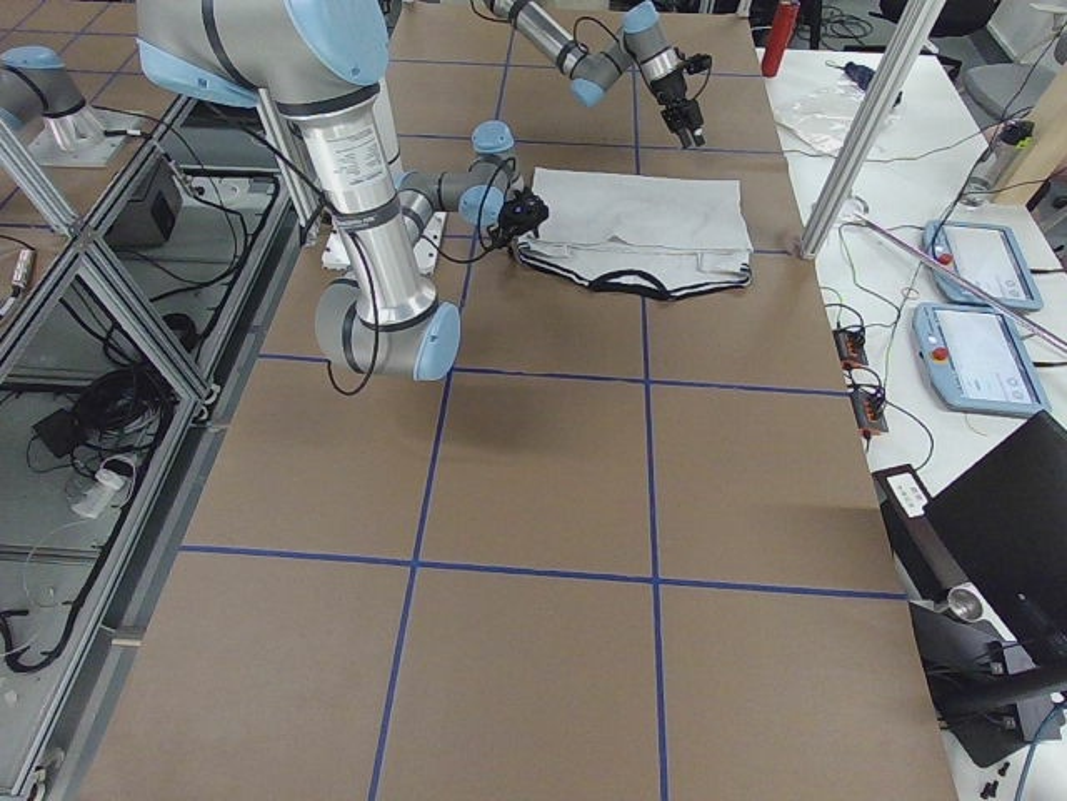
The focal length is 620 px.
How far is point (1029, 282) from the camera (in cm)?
150.6
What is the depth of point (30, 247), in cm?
148.7
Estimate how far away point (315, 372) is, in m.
1.24
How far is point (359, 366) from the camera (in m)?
0.92
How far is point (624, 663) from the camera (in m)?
0.94
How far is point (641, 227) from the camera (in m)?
1.50
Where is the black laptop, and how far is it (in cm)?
(1004, 521), 87.1 cm
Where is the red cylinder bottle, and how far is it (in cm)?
(782, 29), 198.2 cm
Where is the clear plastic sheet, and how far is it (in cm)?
(824, 112), 197.1 cm
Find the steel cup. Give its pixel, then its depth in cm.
(966, 601), 105.9 cm
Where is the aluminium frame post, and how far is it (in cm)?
(916, 27), 101.5 cm
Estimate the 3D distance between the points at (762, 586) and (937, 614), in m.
0.32
